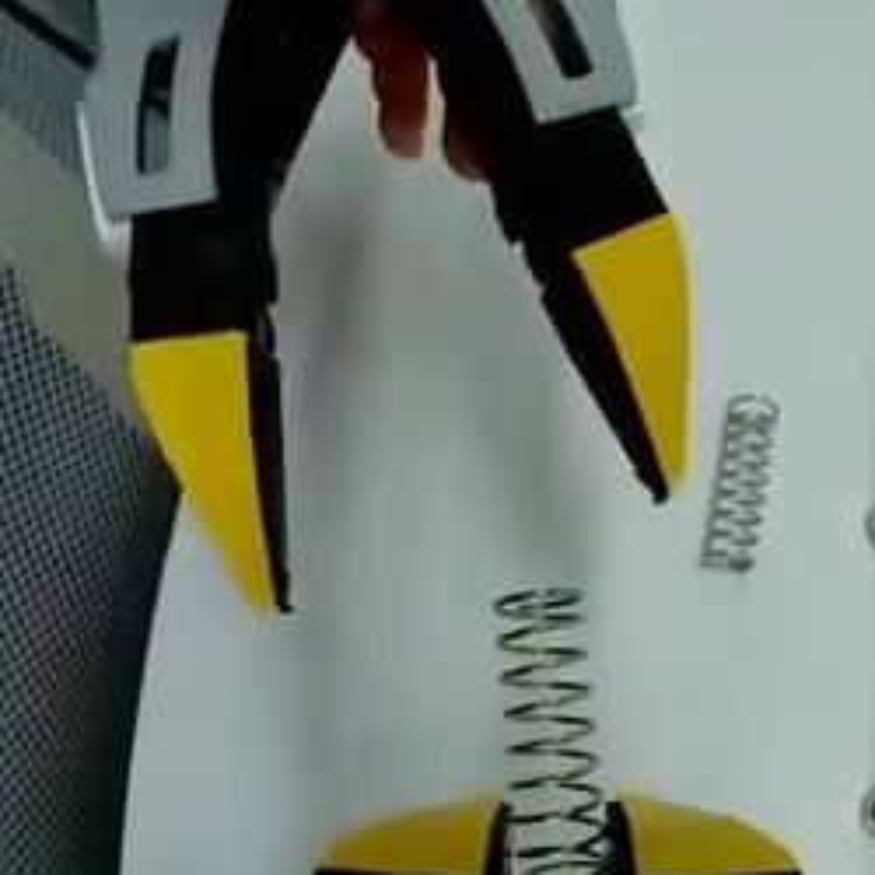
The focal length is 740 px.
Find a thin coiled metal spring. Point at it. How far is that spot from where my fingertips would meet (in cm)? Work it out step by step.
Where the fingertips would meet: at (555, 820), depth: about 12.5 cm
Thin coiled metal spring: at (544, 701), depth: about 19.2 cm
Forward = object depth - fingertip depth = 19.2 - 12.5 = 6.7 cm
Right of the fingertips: about -0.1 cm
Down from the fingertips: about -0.3 cm
Distance = sqrt(forward^2 + right^2 + down^2) = sqrt(6.7^2 + (-0.1)^2 + (-0.3)^2) = 6.7 cm
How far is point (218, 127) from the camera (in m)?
0.103
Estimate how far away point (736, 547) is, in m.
0.207
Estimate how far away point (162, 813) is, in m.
0.177
